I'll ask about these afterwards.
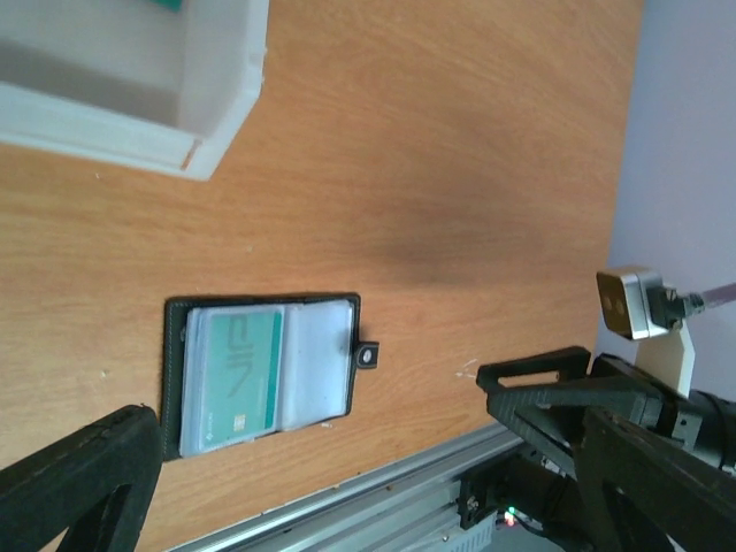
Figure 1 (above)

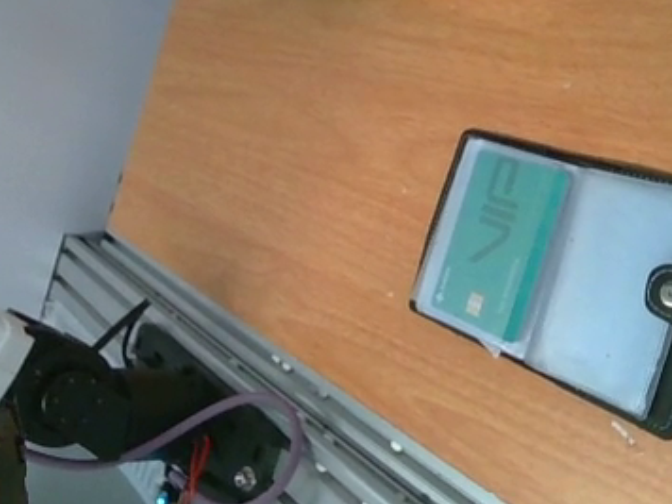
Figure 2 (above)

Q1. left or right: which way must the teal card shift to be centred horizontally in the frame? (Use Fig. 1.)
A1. right

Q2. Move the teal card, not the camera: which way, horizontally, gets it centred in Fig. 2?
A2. left

